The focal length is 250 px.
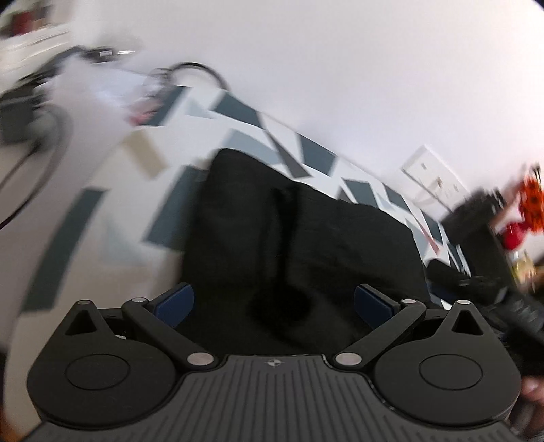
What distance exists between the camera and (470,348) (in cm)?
5.2

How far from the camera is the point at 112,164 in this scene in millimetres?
243

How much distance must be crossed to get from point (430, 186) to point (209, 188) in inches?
24.47

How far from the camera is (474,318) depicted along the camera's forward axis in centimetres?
6.8

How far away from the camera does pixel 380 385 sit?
0.05 metres

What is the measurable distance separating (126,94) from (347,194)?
435mm

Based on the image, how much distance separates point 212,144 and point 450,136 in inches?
22.26

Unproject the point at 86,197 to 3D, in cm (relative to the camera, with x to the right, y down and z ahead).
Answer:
(-18.6, -3.0, 20.4)

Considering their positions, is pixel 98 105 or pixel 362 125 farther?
pixel 362 125

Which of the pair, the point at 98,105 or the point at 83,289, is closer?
the point at 83,289

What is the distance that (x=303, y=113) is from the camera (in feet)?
1.62

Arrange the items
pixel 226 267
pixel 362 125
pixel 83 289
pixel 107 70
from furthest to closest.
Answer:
1. pixel 362 125
2. pixel 107 70
3. pixel 226 267
4. pixel 83 289

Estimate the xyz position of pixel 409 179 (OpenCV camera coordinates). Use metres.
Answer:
(0.365, -0.128, 0.601)

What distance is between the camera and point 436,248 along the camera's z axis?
1.872 feet

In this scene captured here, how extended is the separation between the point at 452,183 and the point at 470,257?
0.909ft

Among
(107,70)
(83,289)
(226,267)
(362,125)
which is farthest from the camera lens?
(362,125)

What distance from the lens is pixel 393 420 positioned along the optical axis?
0.121ft

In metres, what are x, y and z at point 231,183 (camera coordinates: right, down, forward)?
(-0.045, -0.047, 0.271)

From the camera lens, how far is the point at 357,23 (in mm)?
344

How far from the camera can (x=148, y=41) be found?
0.37 metres

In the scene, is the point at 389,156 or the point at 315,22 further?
the point at 389,156

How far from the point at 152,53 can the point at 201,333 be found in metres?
0.53

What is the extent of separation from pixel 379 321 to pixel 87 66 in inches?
22.51
